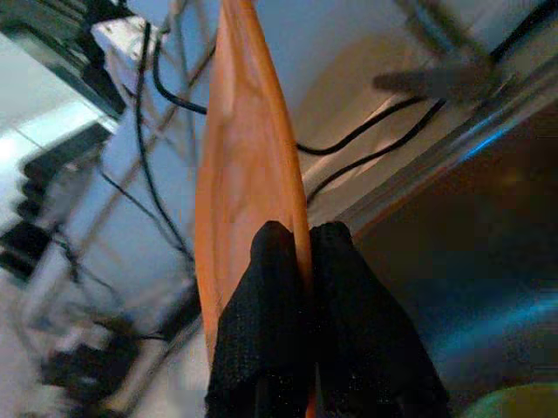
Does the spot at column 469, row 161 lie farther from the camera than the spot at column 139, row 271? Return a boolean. false
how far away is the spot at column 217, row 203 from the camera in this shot The camera is 20.7 centimeters from the spot at column 217, row 203.
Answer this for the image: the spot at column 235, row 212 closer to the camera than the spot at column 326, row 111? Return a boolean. true
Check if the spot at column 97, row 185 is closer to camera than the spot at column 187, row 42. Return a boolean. false
